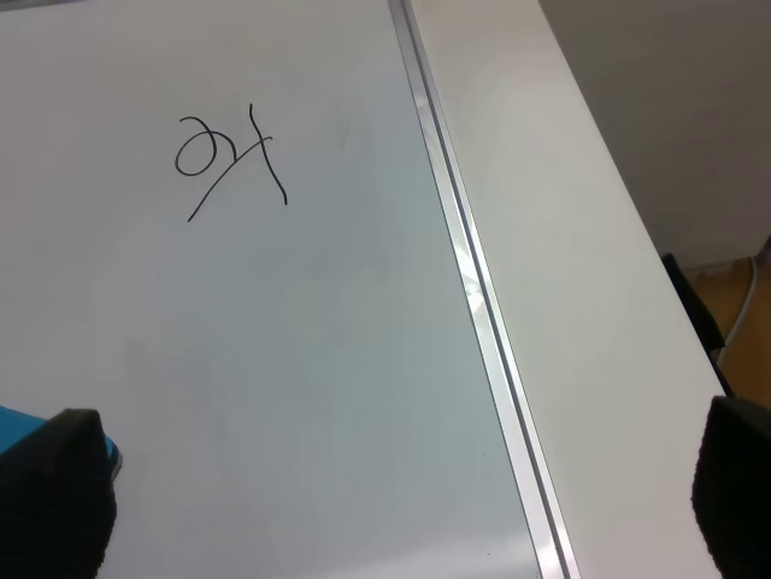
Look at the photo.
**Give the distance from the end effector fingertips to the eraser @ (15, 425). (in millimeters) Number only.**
359

